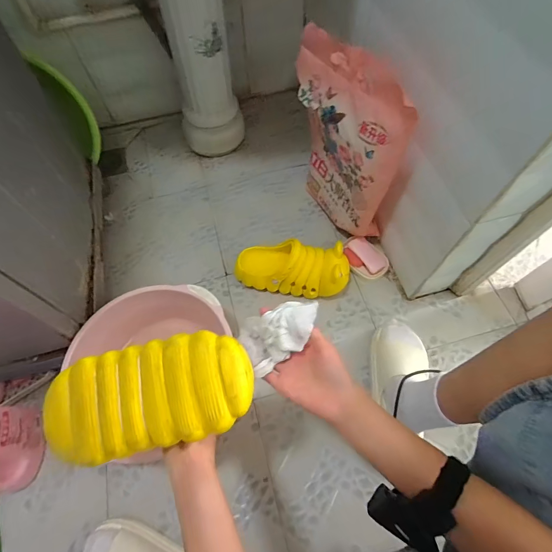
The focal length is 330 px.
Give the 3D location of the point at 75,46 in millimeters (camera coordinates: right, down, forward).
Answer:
(-534, -612, 875)

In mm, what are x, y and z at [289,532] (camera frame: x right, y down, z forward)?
(24, 454, 583)

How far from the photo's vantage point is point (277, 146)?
1053 mm

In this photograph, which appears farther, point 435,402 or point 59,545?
point 59,545

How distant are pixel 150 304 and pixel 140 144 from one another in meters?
0.660

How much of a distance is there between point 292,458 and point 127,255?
616mm

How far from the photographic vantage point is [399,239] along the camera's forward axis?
748 mm

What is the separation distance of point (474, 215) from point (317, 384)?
351mm

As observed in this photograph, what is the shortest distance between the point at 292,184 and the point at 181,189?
1.062 feet

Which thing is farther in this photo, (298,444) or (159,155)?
(159,155)

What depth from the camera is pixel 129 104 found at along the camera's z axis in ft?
3.464

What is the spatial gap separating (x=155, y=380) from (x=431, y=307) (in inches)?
25.47

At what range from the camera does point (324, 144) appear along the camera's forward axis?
78.4cm

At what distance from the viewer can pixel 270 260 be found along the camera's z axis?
0.735 metres

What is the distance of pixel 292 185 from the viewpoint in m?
0.957

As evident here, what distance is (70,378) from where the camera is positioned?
0.357m

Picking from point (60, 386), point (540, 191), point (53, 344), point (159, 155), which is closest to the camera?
point (60, 386)

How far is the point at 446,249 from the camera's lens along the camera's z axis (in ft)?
1.934

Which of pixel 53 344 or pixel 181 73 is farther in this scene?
pixel 181 73

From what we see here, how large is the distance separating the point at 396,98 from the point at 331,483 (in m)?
0.679

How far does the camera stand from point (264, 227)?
0.894 m

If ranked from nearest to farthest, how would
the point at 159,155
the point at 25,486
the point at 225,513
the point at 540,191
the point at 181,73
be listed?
the point at 225,513 < the point at 540,191 < the point at 25,486 < the point at 181,73 < the point at 159,155

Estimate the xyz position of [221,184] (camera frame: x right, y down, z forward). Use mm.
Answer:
(-156, -263, 947)
